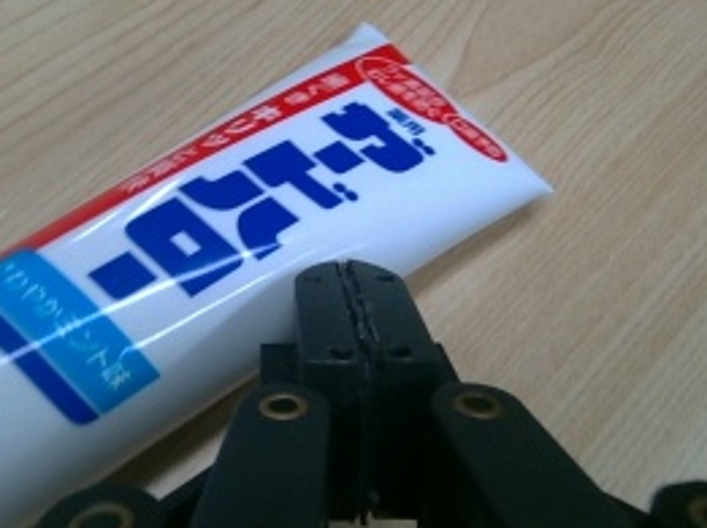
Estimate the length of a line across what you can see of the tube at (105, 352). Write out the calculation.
True size: about 4.5 cm
Opposite edges: (31, 236), (159, 437)
Size in the image = sqrt((159 - 31)^2 + (437 - 236)^2) = 238 px
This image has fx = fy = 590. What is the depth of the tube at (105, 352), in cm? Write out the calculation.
Distance from the camera = focal length * true size / size in the image = 590 * 4.5 / 238 = 11.2 cm
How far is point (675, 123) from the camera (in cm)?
15.3
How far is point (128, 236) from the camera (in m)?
0.111
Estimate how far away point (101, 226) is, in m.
0.112
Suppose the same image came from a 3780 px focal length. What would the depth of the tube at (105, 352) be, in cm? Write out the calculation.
Distance from the camera = focal length * true size / size in the image = 3780 * 4.5 / 238 = 71.5 cm
